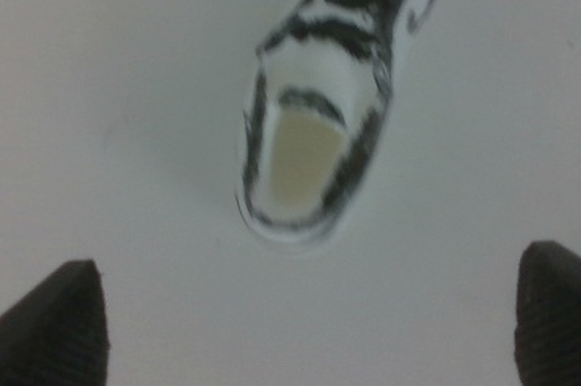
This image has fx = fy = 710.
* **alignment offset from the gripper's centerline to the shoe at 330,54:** right 0.8 cm, up 0.9 cm
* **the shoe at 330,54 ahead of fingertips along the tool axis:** 11.9 cm
